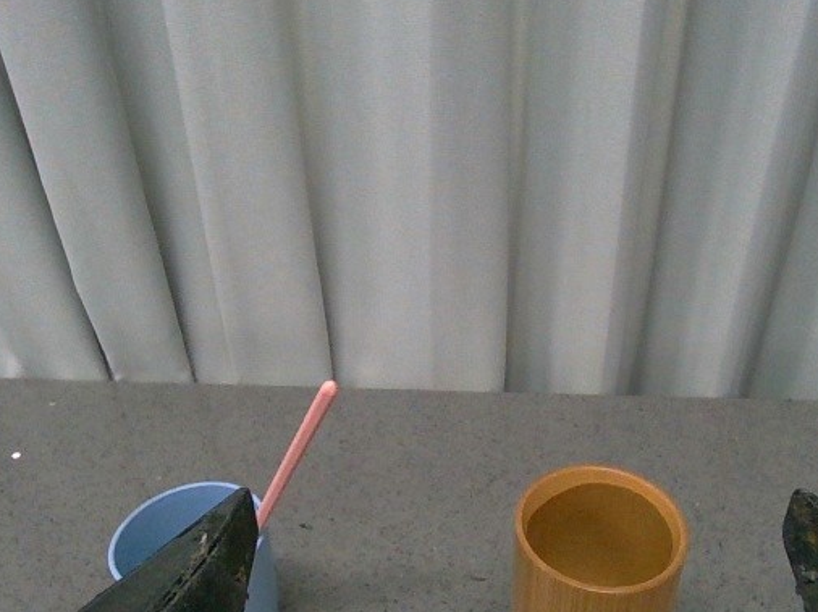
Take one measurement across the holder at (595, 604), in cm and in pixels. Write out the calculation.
Actual size: about 7.7 cm
Edge pixels: (511, 600), (673, 606)
Apparent size = sqrt((673 - 511)^2 + (606 - 600)^2) = 162 px
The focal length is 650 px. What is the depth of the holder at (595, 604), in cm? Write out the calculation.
Distance from the camera = focal length * actual size / apparent size = 650 * 7.7 / 162 = 30.9 cm
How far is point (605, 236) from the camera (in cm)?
55.6
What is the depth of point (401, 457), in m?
0.550
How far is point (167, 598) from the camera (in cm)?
7.6
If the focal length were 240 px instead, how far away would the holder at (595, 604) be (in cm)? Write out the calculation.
Distance from the camera = focal length * actual size / apparent size = 240 * 7.7 / 162 = 11.4 cm
